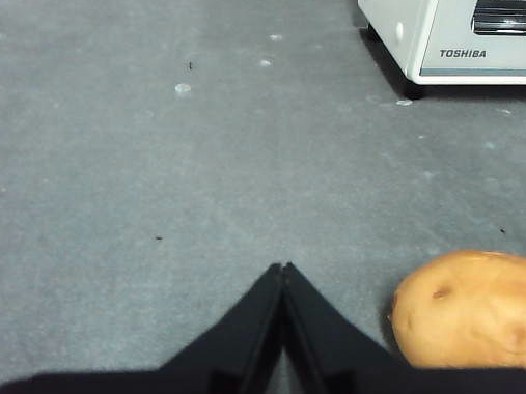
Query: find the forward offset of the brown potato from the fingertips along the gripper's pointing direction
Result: The brown potato: 0.057 m.
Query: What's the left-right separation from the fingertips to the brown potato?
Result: Approximately 0.078 m right.
